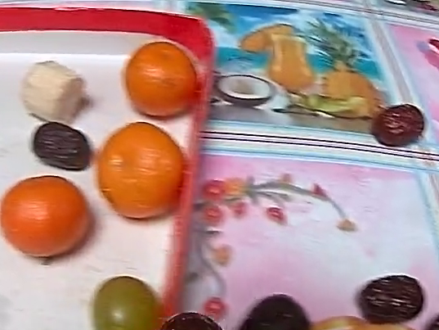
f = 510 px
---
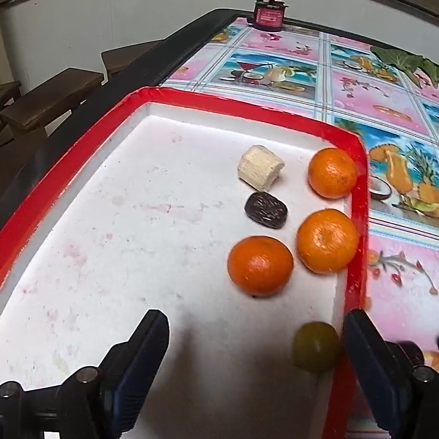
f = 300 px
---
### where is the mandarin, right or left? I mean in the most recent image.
right

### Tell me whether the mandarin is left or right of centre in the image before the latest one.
left

